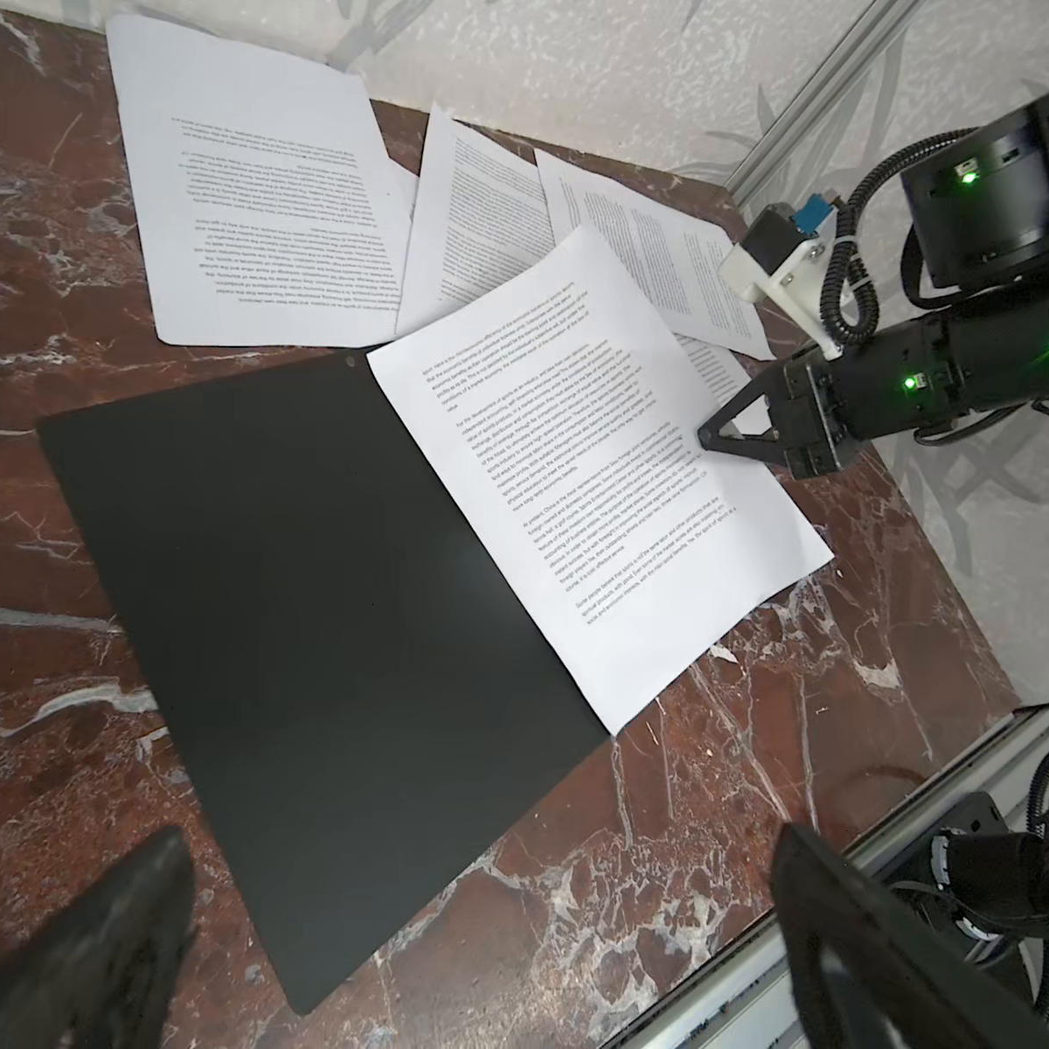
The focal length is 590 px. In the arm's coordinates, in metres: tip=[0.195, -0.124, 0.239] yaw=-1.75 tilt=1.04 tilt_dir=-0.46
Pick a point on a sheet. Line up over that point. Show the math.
Sheet: at (551, 399)
Going straight down, the gripper lands at: (266, 873)
Gap right in the picture ≈ 0.168 m
Gap up in the picture ≈ 0.311 m
Picture right, in the arm's axes = (cos(yaw), sin(yaw)) = (cos(-1.75), sin(-1.75)) = (-0.178, -0.984)
Picture up, in the arm's axes = (-sin(yaw), cos(yaw)) = (0.984, -0.178)
Move = gap right × picture right + gap up × picture up = 0.168 × (-0.178, -0.984) + 0.311 × (0.984, -0.178) = (0.276, -0.221) m
New position = tip + move = (0.195, -0.124) + (0.276, -0.221) = (0.471, -0.345) m
Length of the move = √(0.276² + (-0.221)²) = 0.354 m
Lined up before moving (within 0.02 m)? 0.354 ≥ 0.02, so no
